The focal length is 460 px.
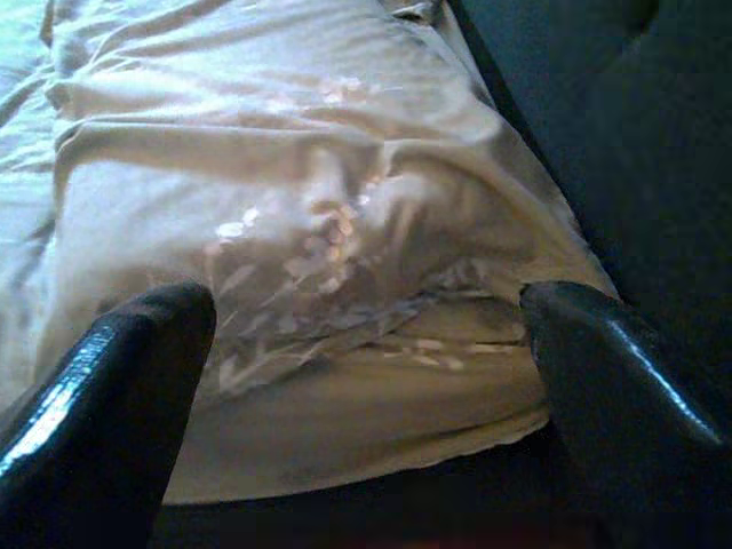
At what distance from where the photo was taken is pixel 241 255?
0.28 meters

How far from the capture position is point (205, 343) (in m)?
0.10

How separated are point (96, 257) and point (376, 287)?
0.576ft

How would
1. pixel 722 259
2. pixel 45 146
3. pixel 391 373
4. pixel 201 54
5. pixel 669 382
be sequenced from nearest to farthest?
pixel 669 382
pixel 722 259
pixel 391 373
pixel 201 54
pixel 45 146

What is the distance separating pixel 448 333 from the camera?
14.28 inches

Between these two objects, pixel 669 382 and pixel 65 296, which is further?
pixel 65 296

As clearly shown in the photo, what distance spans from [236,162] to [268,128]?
0.04 metres

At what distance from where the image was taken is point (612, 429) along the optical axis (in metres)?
0.07

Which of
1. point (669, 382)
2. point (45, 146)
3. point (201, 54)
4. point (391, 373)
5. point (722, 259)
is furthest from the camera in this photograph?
point (45, 146)

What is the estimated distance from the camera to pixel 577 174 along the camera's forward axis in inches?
16.64

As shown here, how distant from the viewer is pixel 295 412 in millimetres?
372

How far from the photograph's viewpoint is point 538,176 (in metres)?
0.32

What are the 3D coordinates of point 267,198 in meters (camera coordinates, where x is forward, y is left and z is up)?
(0.302, 0.063, 0.046)

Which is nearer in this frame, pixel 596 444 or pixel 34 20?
pixel 596 444

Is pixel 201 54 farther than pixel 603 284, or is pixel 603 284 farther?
pixel 201 54

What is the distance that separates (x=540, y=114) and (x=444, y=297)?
26.8 cm

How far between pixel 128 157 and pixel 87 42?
0.25 m

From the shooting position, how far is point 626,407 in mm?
68

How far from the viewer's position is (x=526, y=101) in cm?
52.6

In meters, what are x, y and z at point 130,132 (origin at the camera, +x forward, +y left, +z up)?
(0.343, 0.173, 0.102)

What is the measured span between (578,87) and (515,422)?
0.32 metres

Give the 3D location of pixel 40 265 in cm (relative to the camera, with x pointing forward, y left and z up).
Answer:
(41.1, 28.8, 0.2)
